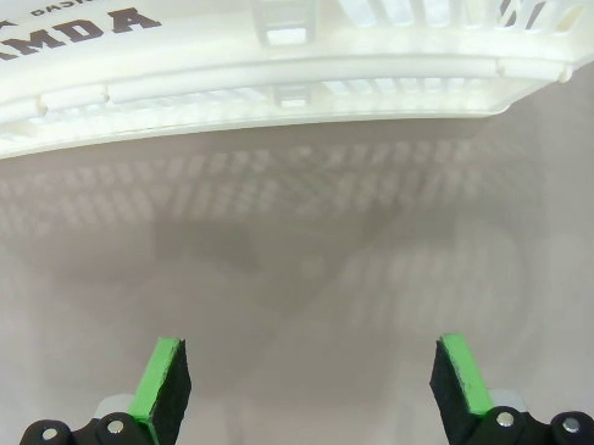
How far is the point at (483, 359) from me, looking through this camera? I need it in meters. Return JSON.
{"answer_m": 0.225}
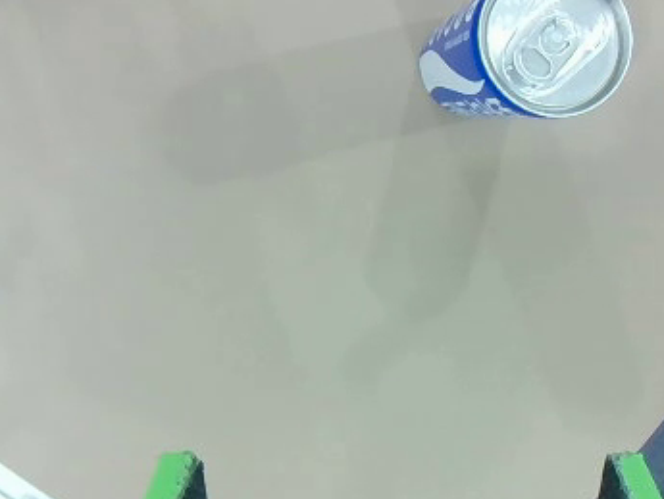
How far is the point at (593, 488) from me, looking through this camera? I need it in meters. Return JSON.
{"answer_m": 0.388}
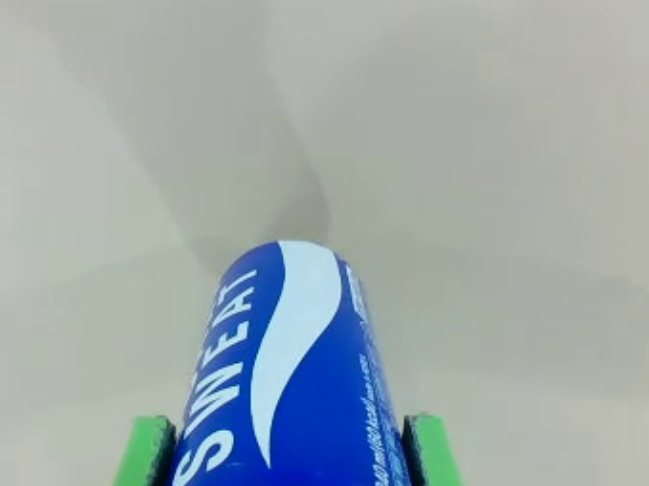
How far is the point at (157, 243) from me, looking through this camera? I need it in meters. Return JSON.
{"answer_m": 0.251}
